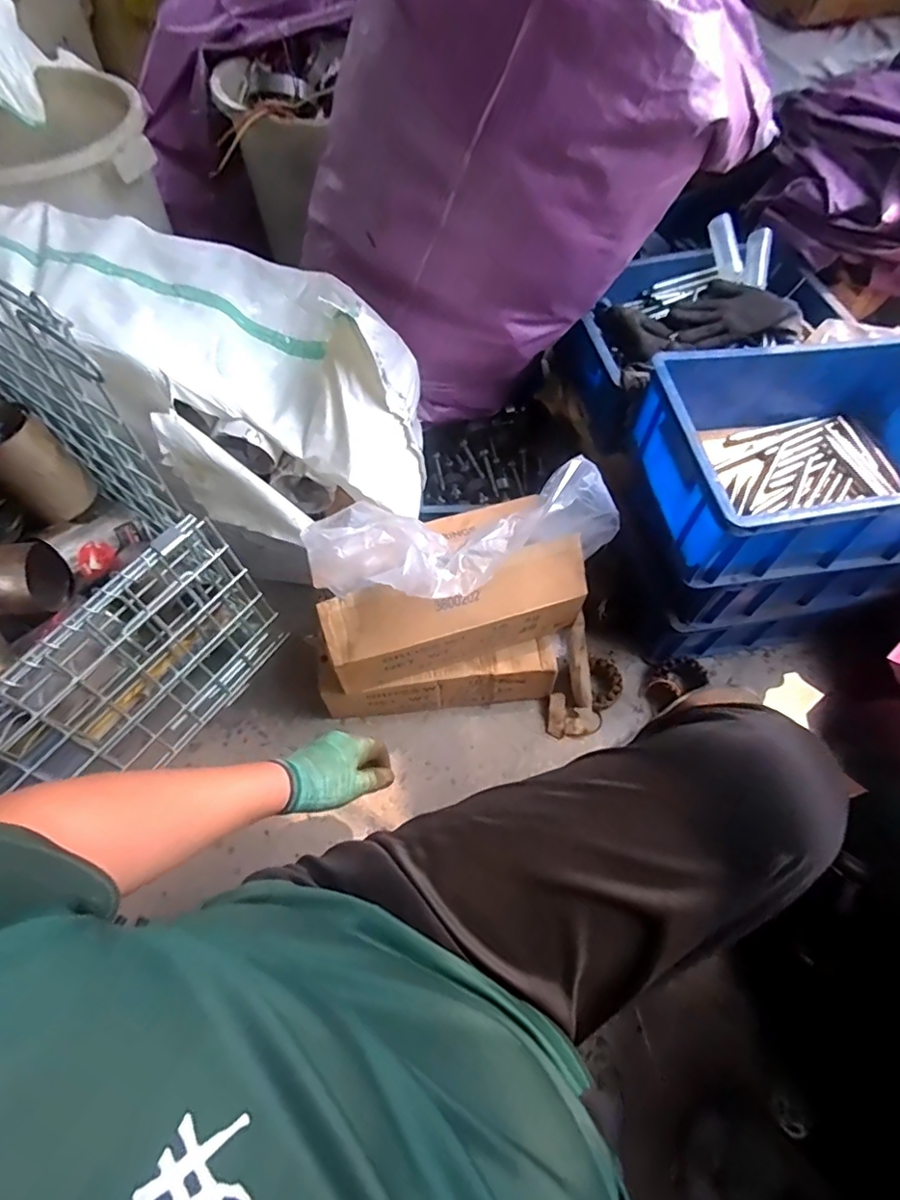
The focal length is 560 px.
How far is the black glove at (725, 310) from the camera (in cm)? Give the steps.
Edges: (662, 322), (797, 306)
Physical span ≈ 22.4 cm
Apparent span = √((797 - 662)² + (322 - 306)²) = 136 px
Depth = focal length × physical span / apparent span = 560 × 22.4 / 136 = 92.2 cm
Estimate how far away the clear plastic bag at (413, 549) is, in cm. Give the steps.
Edges: (311, 575), (617, 509)
Physical span ≈ 38.7 cm
Apparent span = √((617 - 311)² + (575 - 509)²) = 313 px
Depth = focal length × physical span / apparent span = 560 × 38.7 / 313 = 69.2 cm
